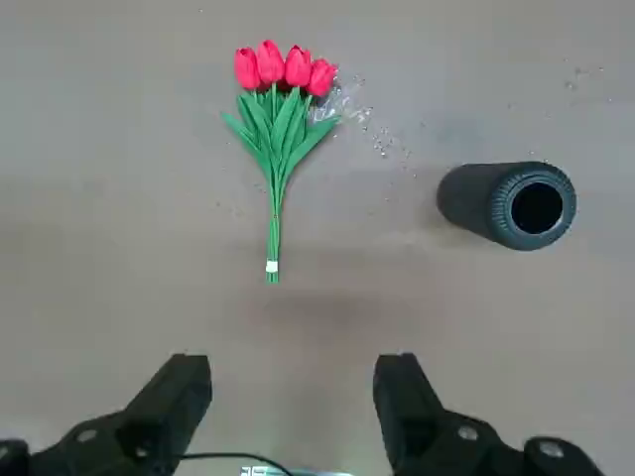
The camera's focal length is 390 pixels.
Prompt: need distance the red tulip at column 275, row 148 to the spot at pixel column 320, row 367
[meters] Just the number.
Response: 0.357

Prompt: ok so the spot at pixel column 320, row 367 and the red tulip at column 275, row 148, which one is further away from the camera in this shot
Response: spot at pixel column 320, row 367

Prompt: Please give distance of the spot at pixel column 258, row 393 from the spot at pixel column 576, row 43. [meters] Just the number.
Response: 0.717

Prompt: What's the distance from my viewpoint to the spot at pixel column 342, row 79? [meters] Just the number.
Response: 0.549

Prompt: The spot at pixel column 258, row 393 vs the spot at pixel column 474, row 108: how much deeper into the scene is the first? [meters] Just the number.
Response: 0.085

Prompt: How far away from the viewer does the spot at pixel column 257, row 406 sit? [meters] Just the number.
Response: 0.645

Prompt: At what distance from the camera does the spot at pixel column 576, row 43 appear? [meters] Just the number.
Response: 0.538

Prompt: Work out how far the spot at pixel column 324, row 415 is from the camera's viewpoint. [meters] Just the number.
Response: 0.649

